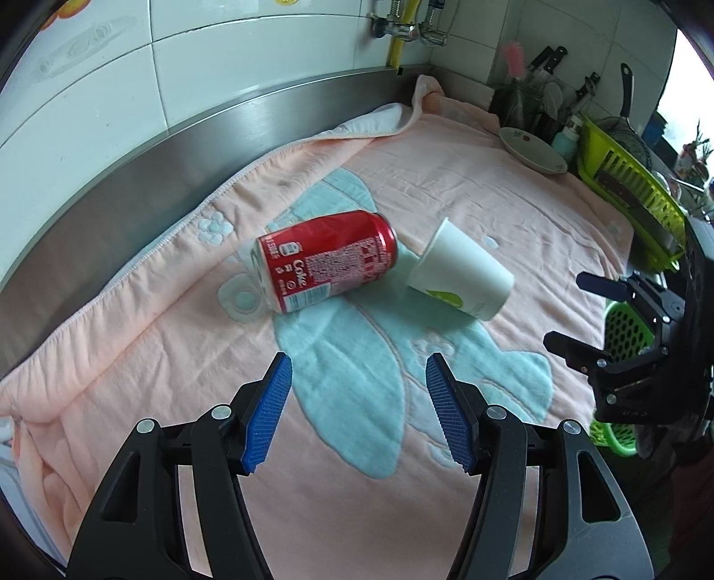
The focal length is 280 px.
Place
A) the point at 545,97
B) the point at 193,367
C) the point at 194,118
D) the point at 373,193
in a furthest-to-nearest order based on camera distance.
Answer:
1. the point at 545,97
2. the point at 373,193
3. the point at 194,118
4. the point at 193,367

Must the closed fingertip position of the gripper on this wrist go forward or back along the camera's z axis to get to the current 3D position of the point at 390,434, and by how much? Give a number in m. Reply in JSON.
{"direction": "forward", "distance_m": 0.055}

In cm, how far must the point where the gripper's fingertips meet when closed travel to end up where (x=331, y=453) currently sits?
9.6

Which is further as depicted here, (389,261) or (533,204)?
(533,204)

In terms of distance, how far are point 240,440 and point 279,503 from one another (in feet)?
0.45

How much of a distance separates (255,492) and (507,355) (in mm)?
246

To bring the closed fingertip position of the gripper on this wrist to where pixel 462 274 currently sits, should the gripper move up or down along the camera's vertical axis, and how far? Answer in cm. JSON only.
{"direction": "up", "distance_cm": 4.6}

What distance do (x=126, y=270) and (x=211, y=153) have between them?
0.16 meters

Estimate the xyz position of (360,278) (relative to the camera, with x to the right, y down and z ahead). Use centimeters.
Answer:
(0.1, -0.8, 21.9)

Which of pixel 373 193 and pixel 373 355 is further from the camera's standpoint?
pixel 373 193

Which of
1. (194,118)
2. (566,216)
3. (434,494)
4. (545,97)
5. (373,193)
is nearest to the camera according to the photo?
(434,494)

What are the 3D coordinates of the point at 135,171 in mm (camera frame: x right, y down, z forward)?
(-219, -114, 184)

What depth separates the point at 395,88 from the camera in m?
0.45

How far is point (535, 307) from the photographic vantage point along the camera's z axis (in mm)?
265

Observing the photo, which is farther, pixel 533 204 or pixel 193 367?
pixel 533 204

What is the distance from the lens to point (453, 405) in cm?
8.1

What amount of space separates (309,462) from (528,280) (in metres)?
0.30

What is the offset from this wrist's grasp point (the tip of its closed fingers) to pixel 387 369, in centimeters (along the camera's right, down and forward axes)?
(2.3, 3.1, 8.5)

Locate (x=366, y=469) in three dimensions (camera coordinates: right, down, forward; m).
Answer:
(0.005, 0.131, 0.168)

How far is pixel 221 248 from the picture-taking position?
0.824 feet

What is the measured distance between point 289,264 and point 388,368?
112mm

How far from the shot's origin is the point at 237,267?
25.3cm

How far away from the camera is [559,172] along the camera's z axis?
1.440 ft

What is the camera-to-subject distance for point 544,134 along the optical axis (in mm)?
532

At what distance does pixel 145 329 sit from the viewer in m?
0.20

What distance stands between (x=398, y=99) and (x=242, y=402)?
0.60m

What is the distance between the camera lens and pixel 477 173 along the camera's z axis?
401 mm
